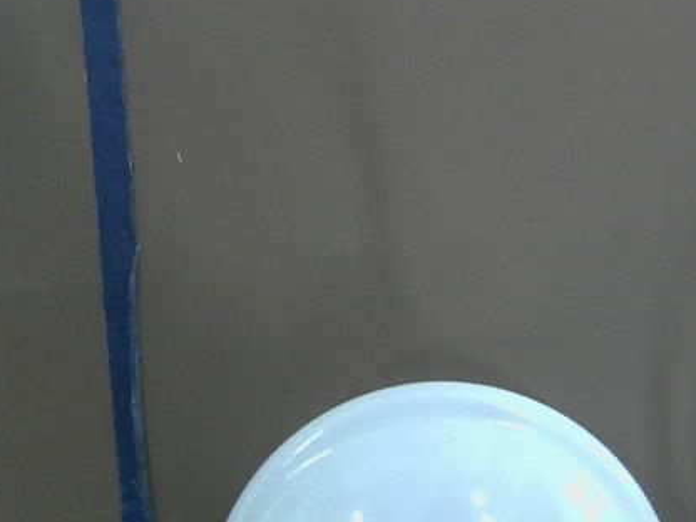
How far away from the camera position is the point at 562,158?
0.19 metres

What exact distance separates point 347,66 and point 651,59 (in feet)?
0.25

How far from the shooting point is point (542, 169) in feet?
0.62

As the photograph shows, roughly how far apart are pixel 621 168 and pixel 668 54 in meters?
0.03

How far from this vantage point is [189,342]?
199mm

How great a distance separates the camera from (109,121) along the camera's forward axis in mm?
200

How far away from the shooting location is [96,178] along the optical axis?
201 millimetres

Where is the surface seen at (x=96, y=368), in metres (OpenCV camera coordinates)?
(-0.062, 0.027, 0.201)

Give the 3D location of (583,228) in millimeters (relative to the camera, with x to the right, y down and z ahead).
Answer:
(58, -8, 188)

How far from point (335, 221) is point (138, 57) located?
65 millimetres

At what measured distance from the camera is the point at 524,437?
0.601 feet

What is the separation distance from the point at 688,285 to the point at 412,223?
0.230ft

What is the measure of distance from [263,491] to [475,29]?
124 mm

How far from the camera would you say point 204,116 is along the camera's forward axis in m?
0.20

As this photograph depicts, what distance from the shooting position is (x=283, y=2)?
19.5cm

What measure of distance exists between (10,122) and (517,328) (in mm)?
137

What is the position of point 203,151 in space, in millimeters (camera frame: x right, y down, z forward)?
(-36, -28, 198)

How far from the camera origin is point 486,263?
0.626 ft
